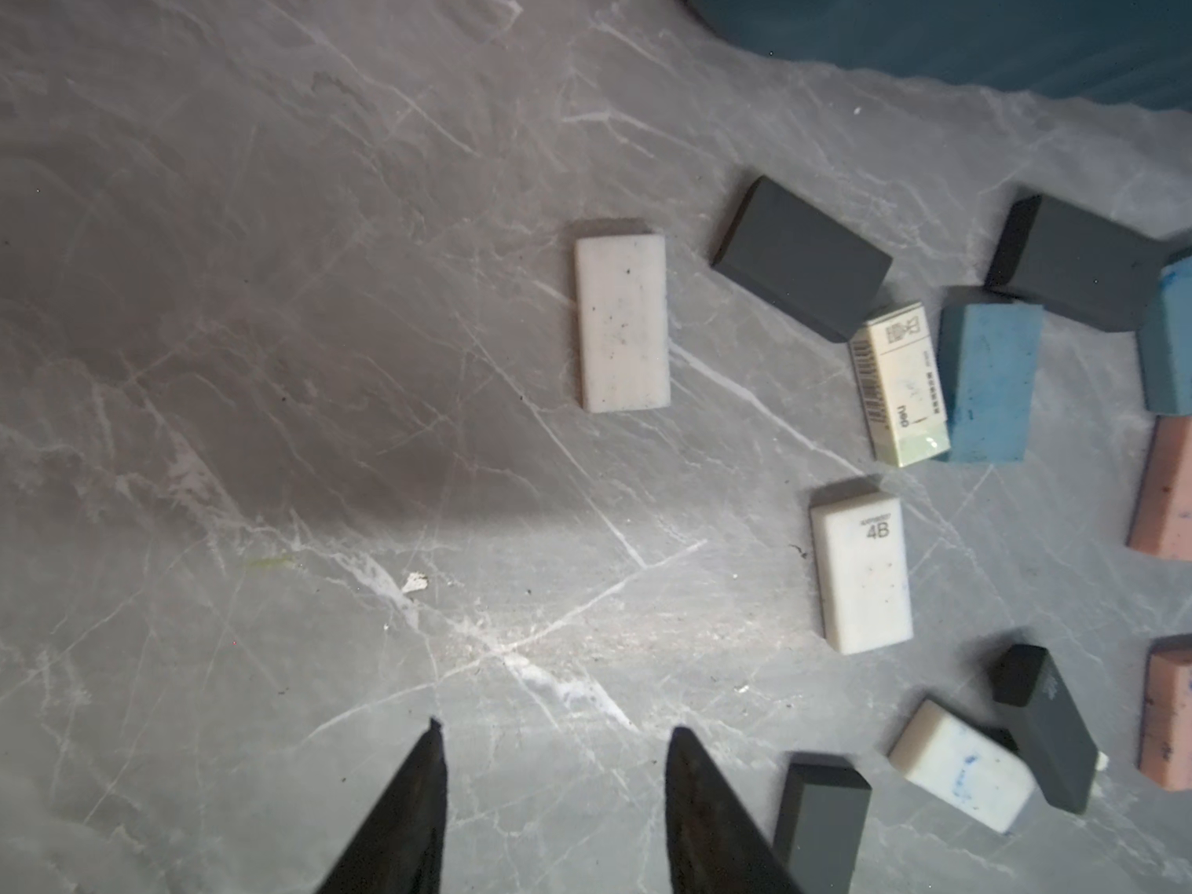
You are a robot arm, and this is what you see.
- In image coordinates where x increases rightward, what sign, positive or negative, does the horizontal displacement from the white eraser located at (620, 323) to the dark eraser located at (819, 827) have?
= positive
- Pushing the white eraser located at (620, 323) over toward the dark eraser located at (819, 827): right or left, camera view?
= right
